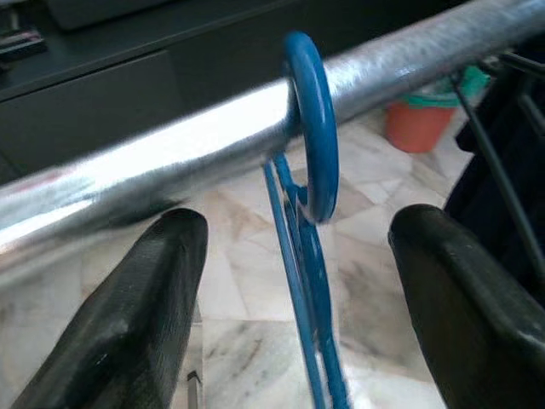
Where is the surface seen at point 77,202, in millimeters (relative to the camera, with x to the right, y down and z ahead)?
(-49, 0, 85)

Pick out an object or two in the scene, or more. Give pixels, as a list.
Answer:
- blue hanger [308,256]

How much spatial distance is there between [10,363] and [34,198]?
1.034 m

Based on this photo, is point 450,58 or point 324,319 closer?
point 450,58

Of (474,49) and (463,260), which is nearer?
(463,260)

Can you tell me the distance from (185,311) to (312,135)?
1.95 inches

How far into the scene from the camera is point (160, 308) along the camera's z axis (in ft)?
0.202

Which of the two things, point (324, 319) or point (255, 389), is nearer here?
point (324, 319)

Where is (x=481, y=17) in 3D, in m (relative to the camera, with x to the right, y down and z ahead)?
(0.069, -0.063, 0.116)

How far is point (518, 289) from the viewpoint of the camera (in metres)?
0.061

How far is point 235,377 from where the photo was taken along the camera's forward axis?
800 mm

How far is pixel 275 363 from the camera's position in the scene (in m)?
0.816

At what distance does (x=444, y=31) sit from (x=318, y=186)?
74mm

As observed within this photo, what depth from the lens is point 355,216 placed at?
1.061m

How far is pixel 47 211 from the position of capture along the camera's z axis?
8.3 cm

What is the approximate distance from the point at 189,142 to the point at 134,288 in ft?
0.140

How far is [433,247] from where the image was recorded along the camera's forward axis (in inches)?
2.98

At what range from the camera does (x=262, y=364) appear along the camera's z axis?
81.6 centimetres
